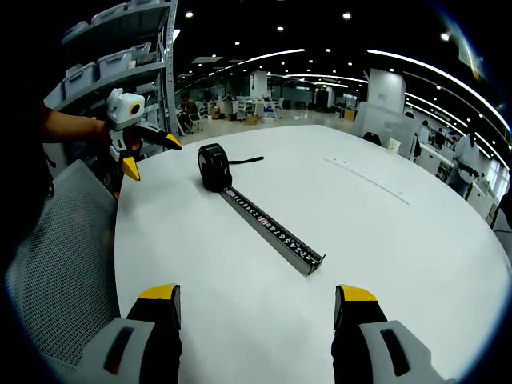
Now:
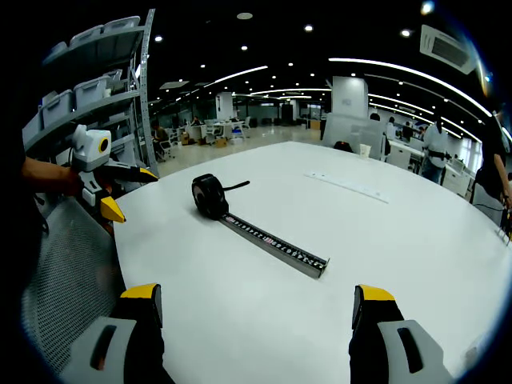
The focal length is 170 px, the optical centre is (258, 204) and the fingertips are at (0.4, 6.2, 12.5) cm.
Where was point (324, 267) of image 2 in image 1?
[317, 264]
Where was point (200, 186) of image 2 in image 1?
[204, 156]
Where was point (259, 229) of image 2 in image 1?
[257, 207]
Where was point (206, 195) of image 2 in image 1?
[208, 165]
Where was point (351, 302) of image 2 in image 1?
[333, 302]
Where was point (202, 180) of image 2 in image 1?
[207, 149]
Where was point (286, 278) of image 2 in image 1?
[276, 268]
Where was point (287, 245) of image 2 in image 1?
[282, 229]
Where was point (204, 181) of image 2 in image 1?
[208, 150]
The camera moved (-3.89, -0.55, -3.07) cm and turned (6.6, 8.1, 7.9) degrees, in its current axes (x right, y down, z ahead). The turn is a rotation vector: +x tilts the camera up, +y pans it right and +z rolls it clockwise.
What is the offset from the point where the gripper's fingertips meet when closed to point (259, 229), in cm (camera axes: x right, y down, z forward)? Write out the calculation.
In image 1: (257, 207)
Lens distortion: small
With the camera's turn undone = (257, 207) rotated by (-6.6, -8.1, -7.9) degrees = (235, 229)
Disparity in x = 235 - 259 = -24 px
Pixels from centre = 235 - 258 = -23 px
Depth = (focal length · move right - pixels from centre · move ahead) / disparity = (170 · (-3.89) - (-23) · (-3.07)) / (-24) = (-661.3 - 70.61) / (-24) = -731.91 / (-24) = 30.5 cm
Right of the camera = (x - centre x) · depth / focal length = (259 - 258) · 30.5 / 170 = 0.2 cm
Down from the camera = (y - centre y) · depth / focal length = (229 - 204) · 30.5 / 170 = 4.5 cm
From the fingertips = (right, down, depth) - fingertips = (0.2, 4.5, 30.5) - (0.4, 6.2, 12.5) = (-0.2, -1.7, 18.0) cm
If I closed now, would that point be between the fingertips? no
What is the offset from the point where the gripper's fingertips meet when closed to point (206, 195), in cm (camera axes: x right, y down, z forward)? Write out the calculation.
In image 1: (208, 165)
Lens distortion: small
With the camera's turn undone = (208, 165) rotated by (-6.6, -8.1, -7.9) degrees = (178, 193)
Disparity in x = 178 - 206 = -28 px
Pixels from centre = 178 - 258 = -80 px
Depth = (focal length · move right - pixels from centre · move ahead) / disparity = (170 · (-3.89) - (-80) · (-3.07)) / (-28) = (-661.3 - 245.6) / (-28) = -906.9 / (-28) = 32.4 cm
Right of the camera ≈ -10.4 cm
Down from the camera ≈ -1.7 cm
From the fingertips = (right, down, depth) - fingertips = (-10.4, -1.7, 32.4) - (0.4, 6.2, 12.5) = (-10.8, -7.9, 19.9) cm
If I closed now, would that point be between the fingertips? no
